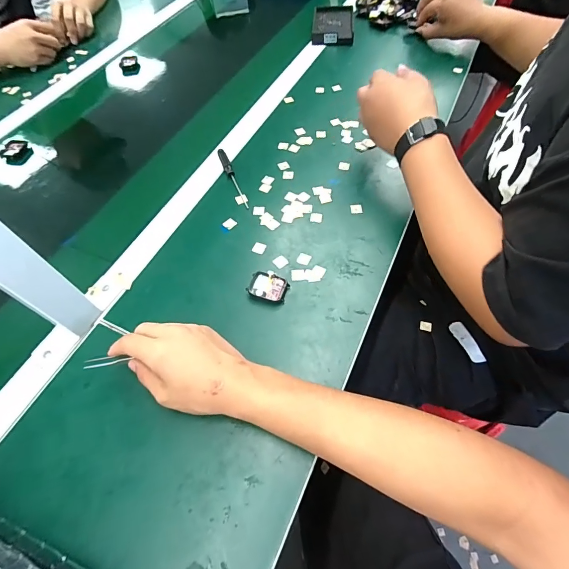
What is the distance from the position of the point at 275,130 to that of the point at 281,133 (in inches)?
0.64

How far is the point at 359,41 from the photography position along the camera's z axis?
74.8 centimetres

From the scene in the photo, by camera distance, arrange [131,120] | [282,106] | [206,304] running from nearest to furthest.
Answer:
[206,304], [282,106], [131,120]

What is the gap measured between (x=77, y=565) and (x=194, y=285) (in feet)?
0.95

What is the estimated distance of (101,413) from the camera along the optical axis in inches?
14.39

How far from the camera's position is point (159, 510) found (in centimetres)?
31.8

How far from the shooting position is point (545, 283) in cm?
28.4

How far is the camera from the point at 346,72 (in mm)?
680

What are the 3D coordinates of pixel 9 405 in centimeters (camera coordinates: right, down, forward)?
(-29.7, 13.0, 37.4)

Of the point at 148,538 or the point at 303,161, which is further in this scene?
the point at 303,161

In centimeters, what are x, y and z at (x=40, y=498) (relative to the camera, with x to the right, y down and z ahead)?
(-23.2, 20.3, 32.9)

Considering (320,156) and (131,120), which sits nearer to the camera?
(320,156)

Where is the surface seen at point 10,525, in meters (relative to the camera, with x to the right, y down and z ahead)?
(-0.250, 0.220, 0.316)

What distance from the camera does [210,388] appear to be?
12.67 inches

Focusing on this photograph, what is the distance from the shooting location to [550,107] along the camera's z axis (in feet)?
0.96

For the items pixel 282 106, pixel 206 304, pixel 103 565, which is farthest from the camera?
pixel 282 106

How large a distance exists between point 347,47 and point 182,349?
73.9cm

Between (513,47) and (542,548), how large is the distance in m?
0.78

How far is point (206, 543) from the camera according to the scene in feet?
0.99

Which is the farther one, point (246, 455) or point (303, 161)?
point (303, 161)

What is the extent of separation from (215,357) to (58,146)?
117.7 centimetres

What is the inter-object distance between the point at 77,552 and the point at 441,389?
44.9 centimetres

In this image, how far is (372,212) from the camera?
483 mm
